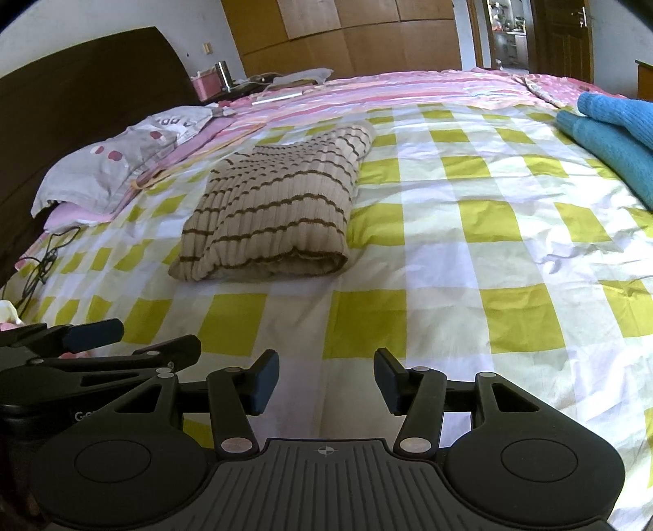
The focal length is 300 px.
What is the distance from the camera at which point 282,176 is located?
26.9 cm

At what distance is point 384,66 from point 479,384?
2.437 metres

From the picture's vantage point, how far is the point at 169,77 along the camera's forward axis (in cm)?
111.8

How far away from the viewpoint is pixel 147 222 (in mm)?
430

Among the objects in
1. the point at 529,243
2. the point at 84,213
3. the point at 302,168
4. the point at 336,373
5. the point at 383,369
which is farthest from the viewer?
the point at 84,213

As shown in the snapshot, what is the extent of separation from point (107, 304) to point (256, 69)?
242.9cm

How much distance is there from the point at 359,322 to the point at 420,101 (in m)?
0.637

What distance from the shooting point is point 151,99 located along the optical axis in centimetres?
104.1

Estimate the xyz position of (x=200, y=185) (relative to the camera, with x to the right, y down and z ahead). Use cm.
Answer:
(-22.0, -16.7, 47.8)

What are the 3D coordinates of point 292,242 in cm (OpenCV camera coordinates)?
(-2.6, -3.1, 23.3)

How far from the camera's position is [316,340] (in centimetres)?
20.9

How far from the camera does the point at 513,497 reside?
37 mm

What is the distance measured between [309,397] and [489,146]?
15.65 inches

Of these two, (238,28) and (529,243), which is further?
(238,28)

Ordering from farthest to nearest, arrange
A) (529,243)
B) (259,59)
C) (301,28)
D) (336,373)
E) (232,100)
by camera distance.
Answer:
(259,59) > (301,28) > (232,100) > (529,243) > (336,373)

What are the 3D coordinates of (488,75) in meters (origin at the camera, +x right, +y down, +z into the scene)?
(0.579, -0.740, 0.795)

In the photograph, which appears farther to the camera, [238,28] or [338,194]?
[238,28]

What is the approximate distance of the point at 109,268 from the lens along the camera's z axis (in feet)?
1.193

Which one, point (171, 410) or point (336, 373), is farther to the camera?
point (336, 373)

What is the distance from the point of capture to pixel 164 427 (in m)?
0.057

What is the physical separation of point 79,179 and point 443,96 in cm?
90.0

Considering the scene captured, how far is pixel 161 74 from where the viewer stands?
3.491ft

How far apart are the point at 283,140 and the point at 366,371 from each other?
1.660 feet
